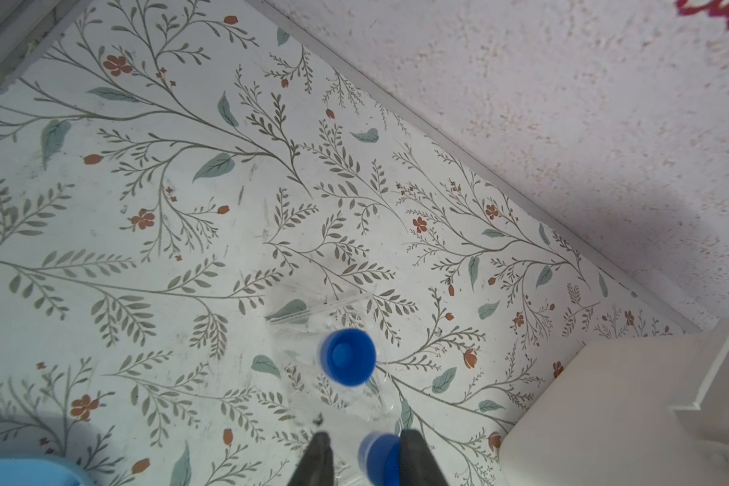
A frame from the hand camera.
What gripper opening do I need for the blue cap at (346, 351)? 1.7 cm
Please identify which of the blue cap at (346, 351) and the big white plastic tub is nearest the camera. the blue cap
